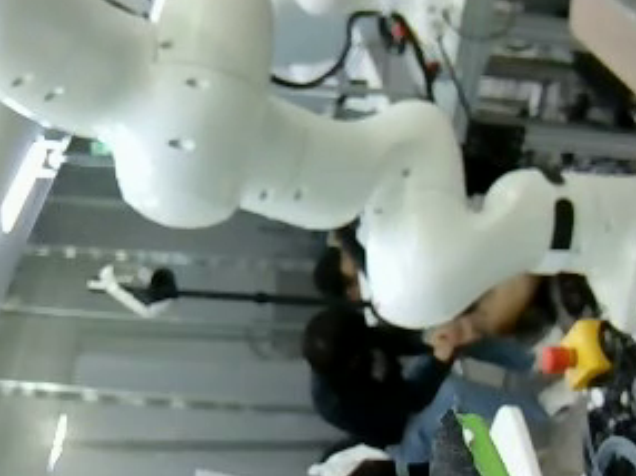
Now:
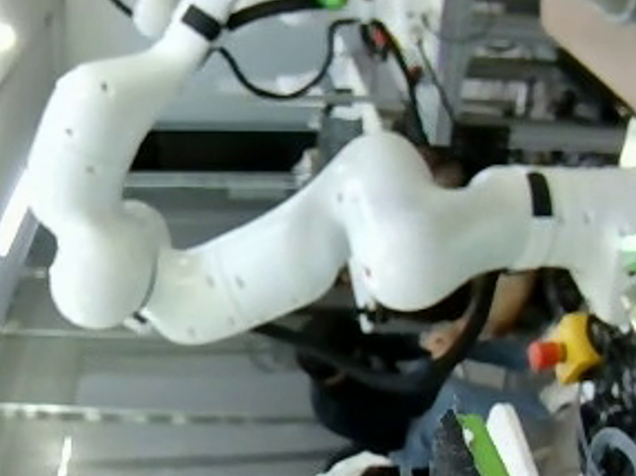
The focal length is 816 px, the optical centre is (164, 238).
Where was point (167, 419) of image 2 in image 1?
[165, 402]
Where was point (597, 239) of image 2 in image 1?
[617, 246]
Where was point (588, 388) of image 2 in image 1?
[596, 394]
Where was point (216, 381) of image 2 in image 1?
[215, 366]
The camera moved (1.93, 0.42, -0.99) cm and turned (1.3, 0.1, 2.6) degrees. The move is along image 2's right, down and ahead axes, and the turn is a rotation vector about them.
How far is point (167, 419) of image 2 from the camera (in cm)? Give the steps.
Match in image 1: (165, 402)
Lens distortion: small
Without the rotation = (165, 402) rotated by (-1.3, -0.1, -2.6) degrees = (171, 421)
Parallax in x = 171 - 167 = 4 px, too small to triangulate
Depth ≈ 388.8 cm
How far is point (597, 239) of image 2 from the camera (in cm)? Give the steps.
Match in image 1: (617, 246)
Lens distortion: too large to triangulate
Depth ≈ 80.6 cm
